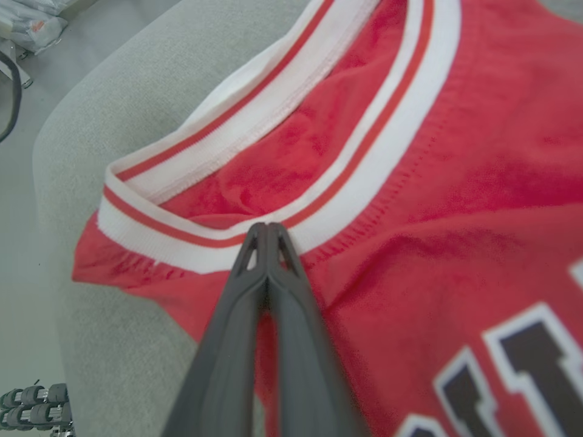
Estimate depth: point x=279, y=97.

14.7 centimetres

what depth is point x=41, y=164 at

19.5 centimetres

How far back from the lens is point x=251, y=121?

14.6 centimetres

